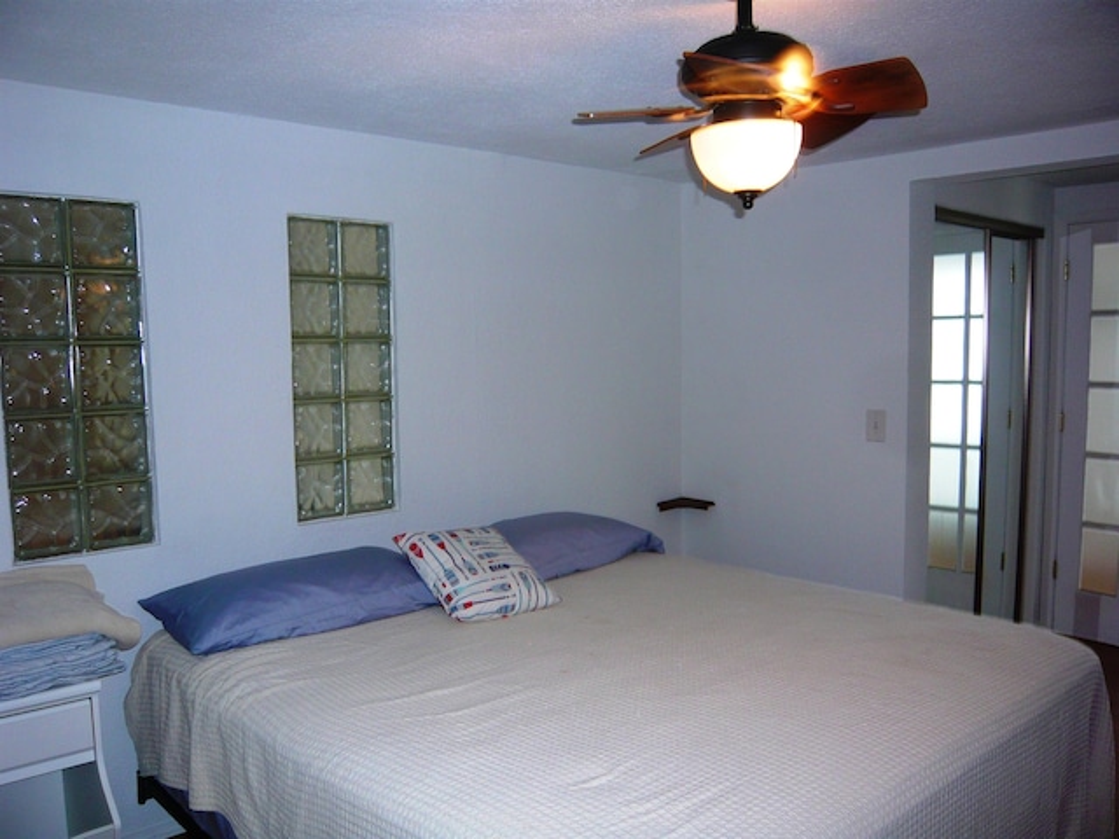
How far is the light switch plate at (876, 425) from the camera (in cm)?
348.0
